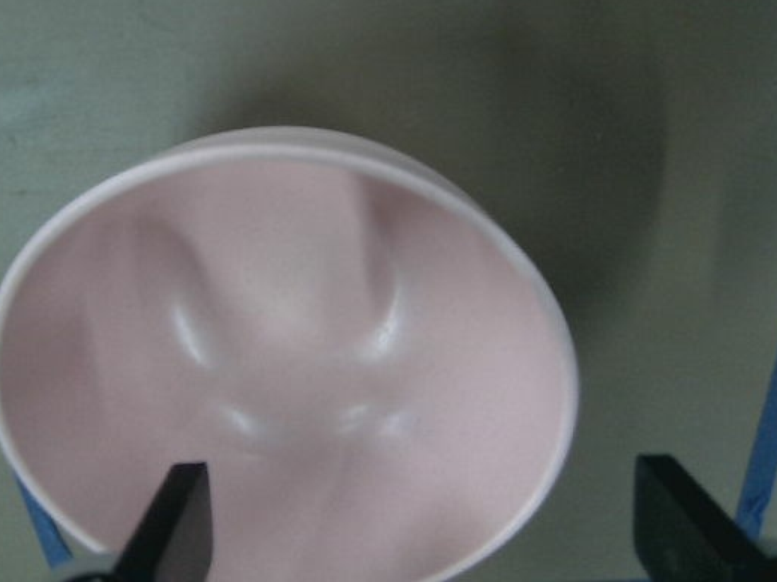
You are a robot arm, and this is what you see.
Q1. Which way is the bowl at pixel x=278, y=305 from the gripper, left or right? Tell me briefly.
A1. From what I can see, left.

Q2. How far is it, along the gripper's heading, from the fingertips to the bowl at pixel x=278, y=305? Report lengths in cm. No need to be exact. Tell me briefly.
A2. Approx. 4 centimetres.

Q3. What is the vertical displacement of the bowl at pixel x=278, y=305 from the gripper axis in the gripper frame? Report lengths in cm. No need to be exact. Tell me briefly.
A3. Shift 3 centimetres up to line up.

